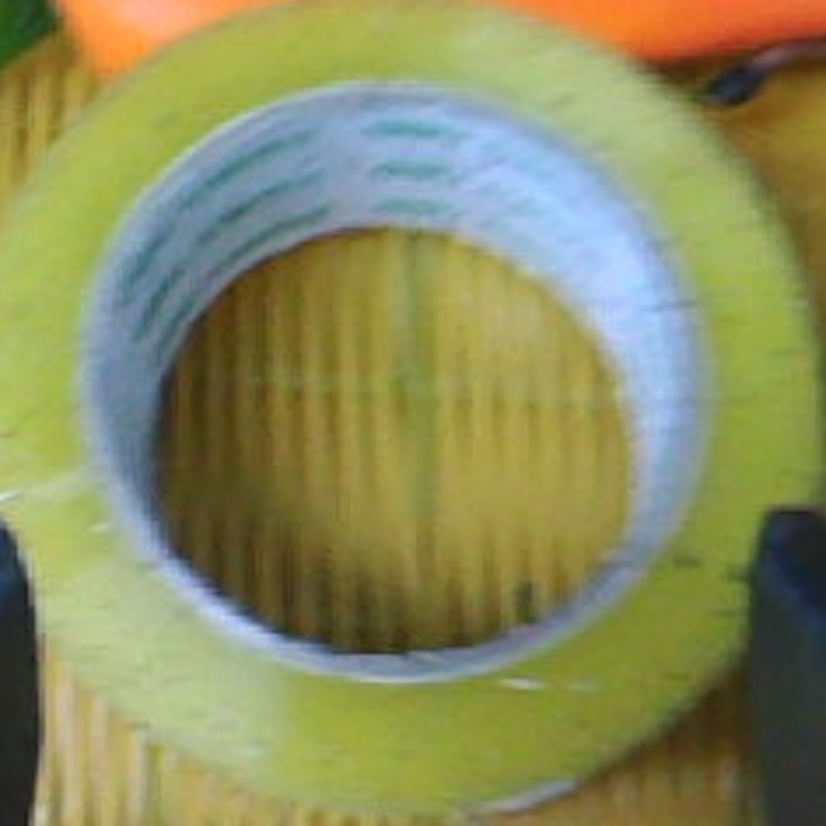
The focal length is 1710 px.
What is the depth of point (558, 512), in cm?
26.7
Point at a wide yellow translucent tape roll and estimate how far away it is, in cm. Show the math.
Pixel: (355, 110)
Endpoints: (203, 757), (577, 41)
Size in pixels = sqrt((577 - 203)^2 + (757 - 41)^2) = 808 px
Real size ≈ 11.0 cm
Depth = focal length * real size / size in pixels = 1710 * 11.0 / 808 = 23.3 cm
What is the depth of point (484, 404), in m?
0.28
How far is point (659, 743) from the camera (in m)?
0.25
